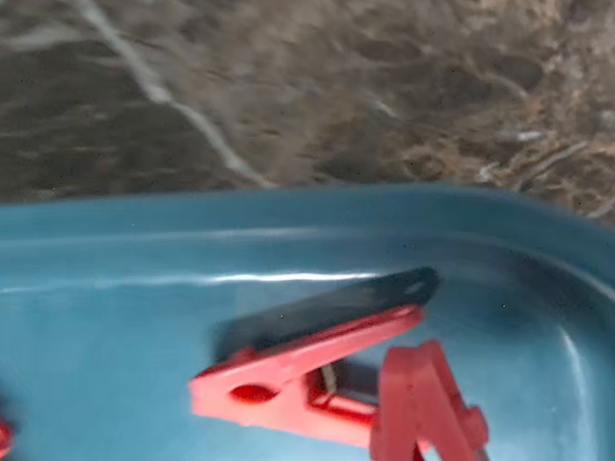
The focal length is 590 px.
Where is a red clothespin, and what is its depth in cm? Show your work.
Position in the image: (272, 388)
Edges: (302, 339), (331, 440)
Apparent size = √((331 − 302)² + (440 − 339)²) = 105 px
Physical size ≈ 2.3 cm
Depth = focal length × physical size ÷ apparent size = 590 × 2.3 ÷ 105 = 12.9 cm
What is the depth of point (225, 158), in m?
0.14
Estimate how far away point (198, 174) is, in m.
0.15
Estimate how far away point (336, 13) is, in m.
0.14
